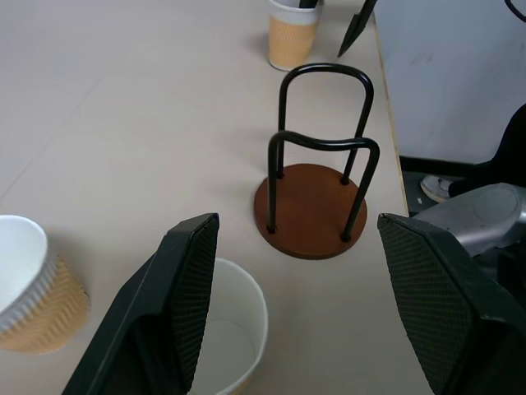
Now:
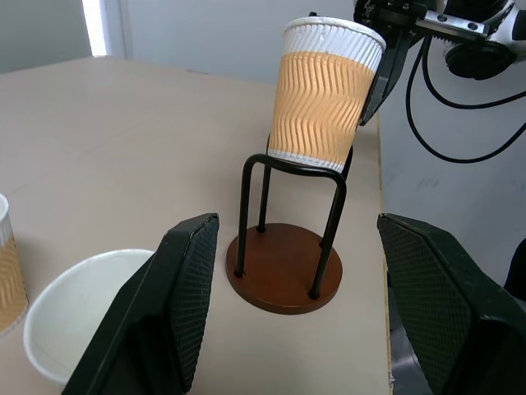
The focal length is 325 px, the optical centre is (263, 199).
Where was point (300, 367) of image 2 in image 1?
[344, 306]
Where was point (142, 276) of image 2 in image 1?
on the gripper
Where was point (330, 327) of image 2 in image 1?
[364, 264]
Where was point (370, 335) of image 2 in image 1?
hidden
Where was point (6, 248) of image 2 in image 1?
[57, 273]
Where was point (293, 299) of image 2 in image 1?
[327, 246]
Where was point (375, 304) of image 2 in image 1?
hidden
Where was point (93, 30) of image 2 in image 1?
out of view
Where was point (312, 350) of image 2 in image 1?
[352, 289]
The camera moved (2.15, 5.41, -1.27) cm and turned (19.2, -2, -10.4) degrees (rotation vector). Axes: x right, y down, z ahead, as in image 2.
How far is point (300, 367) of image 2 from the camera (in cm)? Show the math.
Same point in image 1: (344, 306)
Lens distortion: small
Corrected for the turn = (344, 306) rotated by (-19.2, 2, 10.4) degrees = (338, 467)
Parallax in y = 467 − 367 = 100 px
Pixels from centre = 467 − 199 = 268 px
Depth = (focal length × move down − pixels from centre × move ahead) ÷ parallax = (325 × 5.41 − 268 × (-1.27)) ÷ 100 = (1758.25 − (-340.36)) ÷ 100 = 2098.61 ÷ 100 = 21.0 cm
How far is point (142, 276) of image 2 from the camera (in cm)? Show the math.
Same point in image 1: it moves with the camera, so can't triangulate
Estimated depth ≈ 6.8 cm
